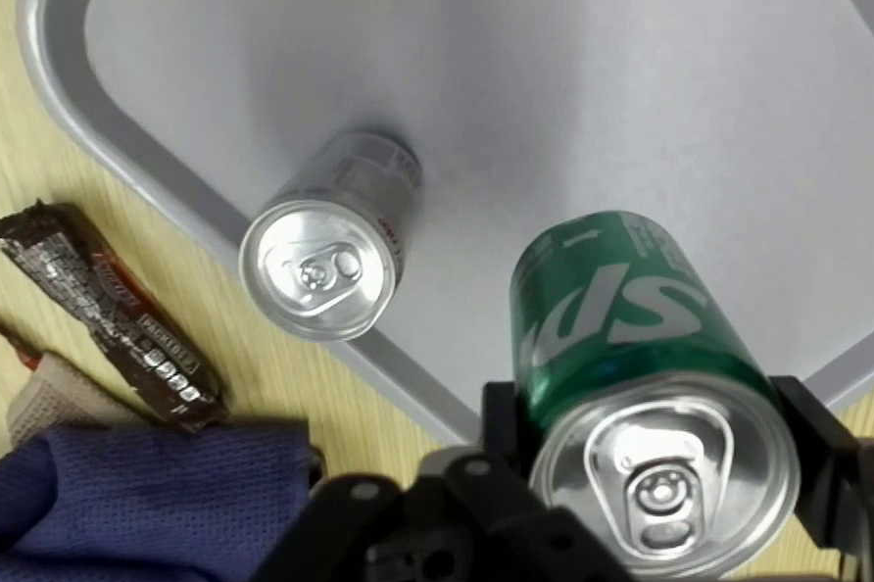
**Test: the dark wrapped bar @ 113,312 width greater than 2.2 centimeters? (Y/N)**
Y

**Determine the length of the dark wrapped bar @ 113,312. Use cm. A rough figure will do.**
Somewhere around 13 centimeters.

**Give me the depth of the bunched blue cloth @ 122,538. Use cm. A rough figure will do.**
About 37 centimeters from the camera.

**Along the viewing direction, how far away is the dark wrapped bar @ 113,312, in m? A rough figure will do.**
Estimated at 0.34 meters.

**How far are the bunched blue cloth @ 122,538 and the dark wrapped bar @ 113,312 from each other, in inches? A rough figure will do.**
Around 5 inches.

